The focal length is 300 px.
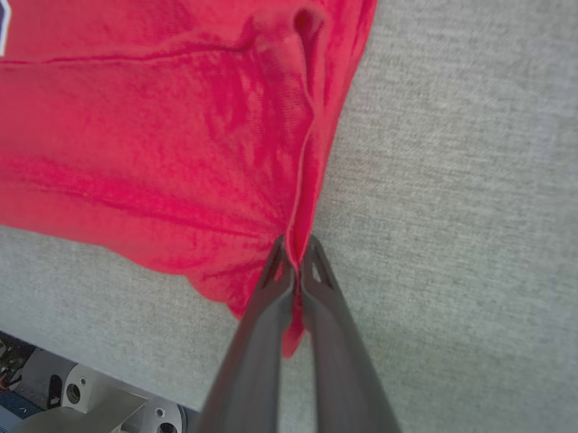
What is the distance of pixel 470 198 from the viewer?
0.299 ft

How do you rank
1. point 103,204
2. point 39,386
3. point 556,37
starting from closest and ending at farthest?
point 556,37, point 103,204, point 39,386

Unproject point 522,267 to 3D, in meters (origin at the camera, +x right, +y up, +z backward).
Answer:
(0.072, -0.016, -0.091)

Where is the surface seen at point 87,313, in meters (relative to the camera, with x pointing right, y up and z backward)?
(-0.093, -0.045, -0.133)

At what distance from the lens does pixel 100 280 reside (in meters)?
0.126

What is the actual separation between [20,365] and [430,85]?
58.3 centimetres

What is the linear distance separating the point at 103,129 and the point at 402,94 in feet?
0.353

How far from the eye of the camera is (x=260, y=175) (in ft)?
0.329

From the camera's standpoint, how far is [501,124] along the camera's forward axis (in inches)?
3.41

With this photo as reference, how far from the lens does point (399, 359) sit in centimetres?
10.3

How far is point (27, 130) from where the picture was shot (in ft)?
0.383

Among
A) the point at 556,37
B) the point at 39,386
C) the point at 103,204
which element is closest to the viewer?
the point at 556,37

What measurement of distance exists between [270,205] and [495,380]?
0.313 ft

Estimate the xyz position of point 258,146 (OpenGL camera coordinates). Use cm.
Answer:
(-1.0, 2.3, -9.9)

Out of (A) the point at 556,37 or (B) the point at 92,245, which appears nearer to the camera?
(A) the point at 556,37

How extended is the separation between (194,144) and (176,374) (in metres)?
0.099

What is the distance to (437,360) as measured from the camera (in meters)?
0.100

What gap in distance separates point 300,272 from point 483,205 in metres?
0.060

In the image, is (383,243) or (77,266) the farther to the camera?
(77,266)

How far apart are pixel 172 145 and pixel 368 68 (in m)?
0.071

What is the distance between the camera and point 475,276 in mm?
94

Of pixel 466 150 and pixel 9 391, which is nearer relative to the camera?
pixel 466 150

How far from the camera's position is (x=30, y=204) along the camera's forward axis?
4.81 inches
